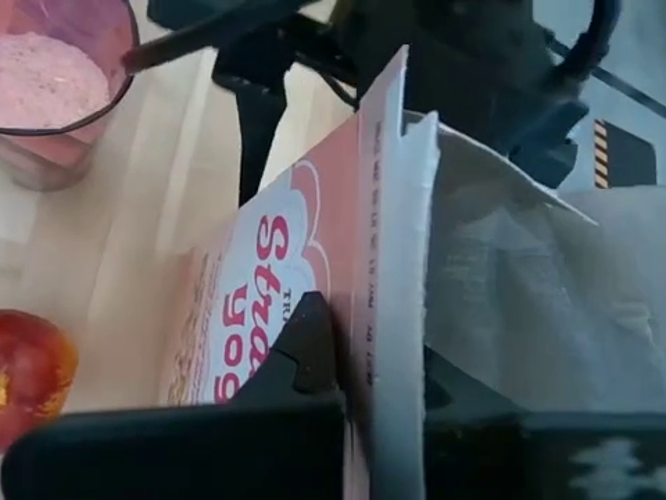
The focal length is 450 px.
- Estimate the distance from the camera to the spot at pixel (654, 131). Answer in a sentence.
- The scene depth at the spot at pixel (654, 131) is 252.9 centimeters.
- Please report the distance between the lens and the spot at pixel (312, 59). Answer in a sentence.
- Judging by eye, the spot at pixel (312, 59) is 16.9 centimeters from the camera.
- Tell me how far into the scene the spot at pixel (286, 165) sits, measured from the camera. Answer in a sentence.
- From the viewpoint of this photo, the spot at pixel (286, 165) is 39.6 centimeters away.
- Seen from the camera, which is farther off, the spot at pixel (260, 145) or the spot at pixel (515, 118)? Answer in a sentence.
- Of the spot at pixel (260, 145) and the spot at pixel (515, 118), the more distant from the viewpoint is the spot at pixel (260, 145).
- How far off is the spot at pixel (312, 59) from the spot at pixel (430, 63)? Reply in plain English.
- Straight-line distance, the spot at pixel (430, 63) to the spot at pixel (312, 59): 5.2 centimeters.
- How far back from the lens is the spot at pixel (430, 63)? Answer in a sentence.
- From the viewpoint of this photo, the spot at pixel (430, 63) is 13.5 centimeters away.
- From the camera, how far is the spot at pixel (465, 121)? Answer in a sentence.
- The z-distance from the camera to the spot at pixel (465, 121) is 12.7 centimeters.
